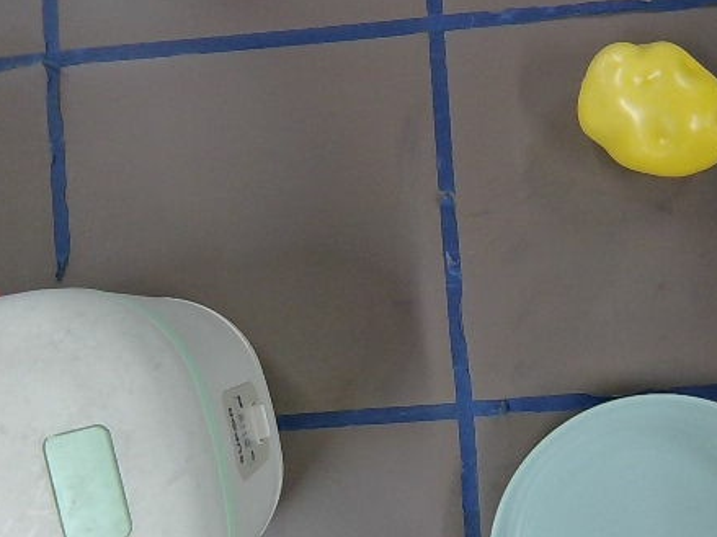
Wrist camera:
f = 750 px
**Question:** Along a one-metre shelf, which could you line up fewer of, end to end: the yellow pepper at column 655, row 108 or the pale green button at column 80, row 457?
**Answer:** The yellow pepper

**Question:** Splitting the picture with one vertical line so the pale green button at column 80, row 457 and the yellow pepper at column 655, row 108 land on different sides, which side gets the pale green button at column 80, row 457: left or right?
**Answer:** Left

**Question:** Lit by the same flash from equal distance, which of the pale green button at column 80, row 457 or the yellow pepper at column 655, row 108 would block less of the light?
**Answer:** The pale green button

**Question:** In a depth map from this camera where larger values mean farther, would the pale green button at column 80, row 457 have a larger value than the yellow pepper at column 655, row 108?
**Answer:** No

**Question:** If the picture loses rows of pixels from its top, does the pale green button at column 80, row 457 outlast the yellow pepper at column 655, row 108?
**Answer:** Yes

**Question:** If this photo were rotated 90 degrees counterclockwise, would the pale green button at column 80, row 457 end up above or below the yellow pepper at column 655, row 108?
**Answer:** Below

